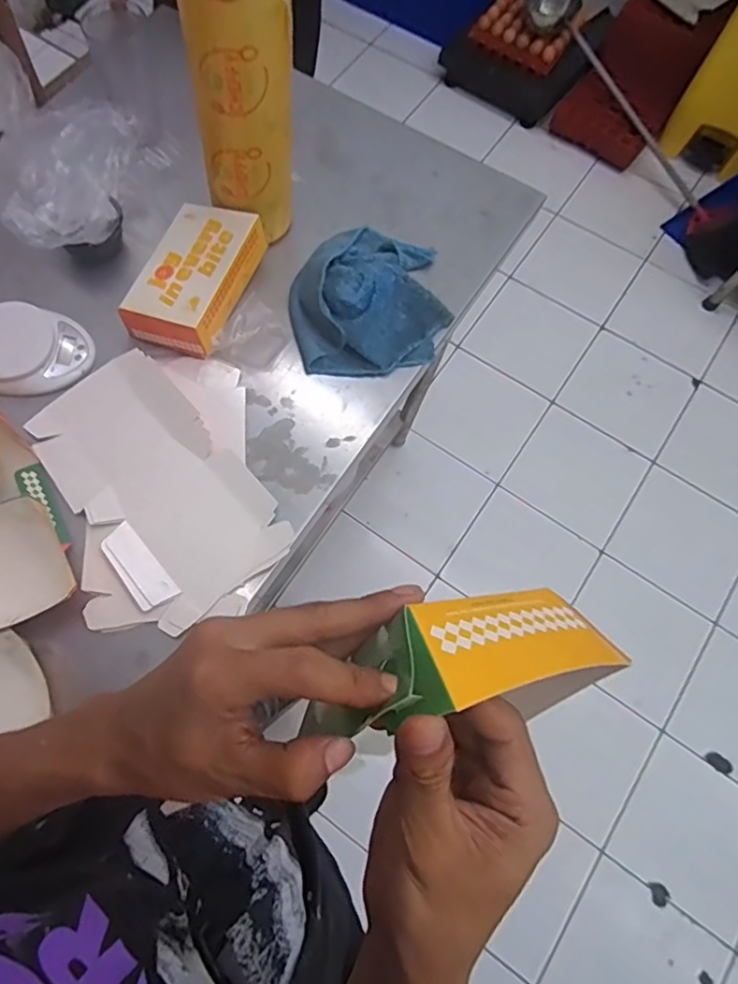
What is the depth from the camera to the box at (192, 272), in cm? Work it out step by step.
Edge pixels: (231, 209), (156, 345)
Physical size parallel to the image plane ~ 19.2 cm
Size in the image = sqrt((231 - 156)**2 + (345 - 209)**2) = 155 px
Focal length ~ 590 px
Distance from the camera = focal length * physical size / size in the image = 590 * 19.2 / 155 = 73.1 cm
